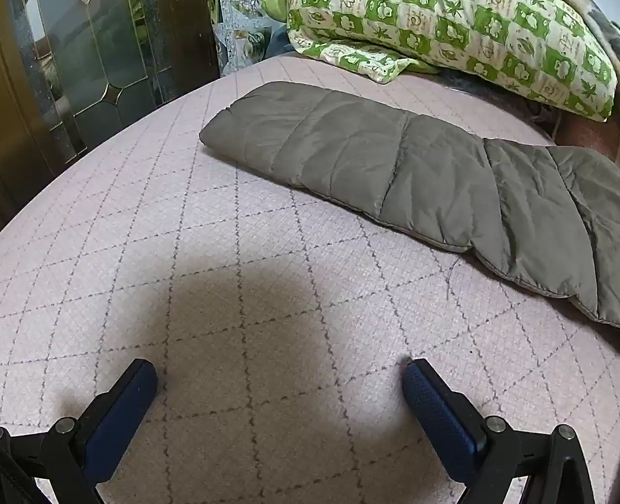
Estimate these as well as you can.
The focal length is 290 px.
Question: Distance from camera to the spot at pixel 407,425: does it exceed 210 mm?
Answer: No

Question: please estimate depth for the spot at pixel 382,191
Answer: It's roughly 171 mm from the lens.

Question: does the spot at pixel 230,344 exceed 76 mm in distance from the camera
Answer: Yes

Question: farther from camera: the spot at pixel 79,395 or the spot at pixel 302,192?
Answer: The spot at pixel 302,192 is the more distant one.

